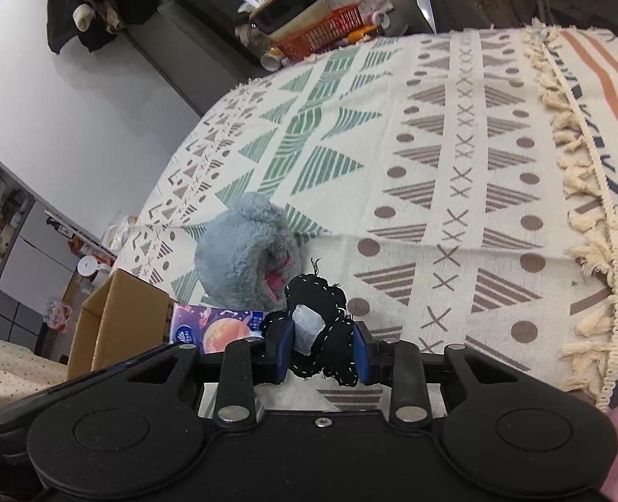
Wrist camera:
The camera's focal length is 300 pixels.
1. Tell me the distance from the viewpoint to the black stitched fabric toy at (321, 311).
The depth is 0.140 metres.
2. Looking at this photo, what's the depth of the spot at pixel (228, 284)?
It's 0.212 metres away.
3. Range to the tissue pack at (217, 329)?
0.193 metres from the camera.
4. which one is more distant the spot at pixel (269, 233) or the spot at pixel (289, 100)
The spot at pixel (289, 100) is the farther one.
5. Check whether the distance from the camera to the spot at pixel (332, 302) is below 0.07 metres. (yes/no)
No
